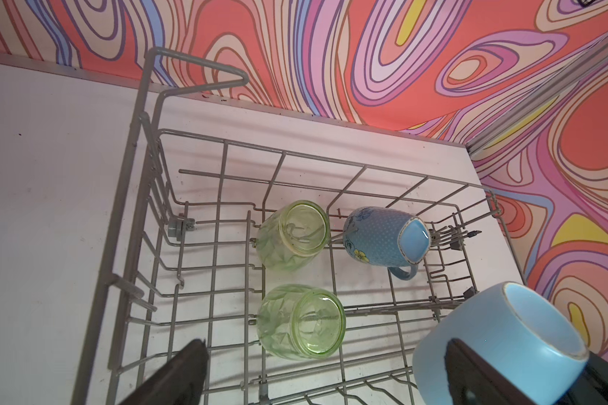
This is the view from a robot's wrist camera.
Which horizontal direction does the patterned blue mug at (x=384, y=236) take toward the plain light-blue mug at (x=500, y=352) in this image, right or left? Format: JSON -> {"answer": "right"}
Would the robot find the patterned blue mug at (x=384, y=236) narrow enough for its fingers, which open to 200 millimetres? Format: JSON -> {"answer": true}
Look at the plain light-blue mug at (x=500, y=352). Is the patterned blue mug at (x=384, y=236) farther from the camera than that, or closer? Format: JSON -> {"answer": "farther"}
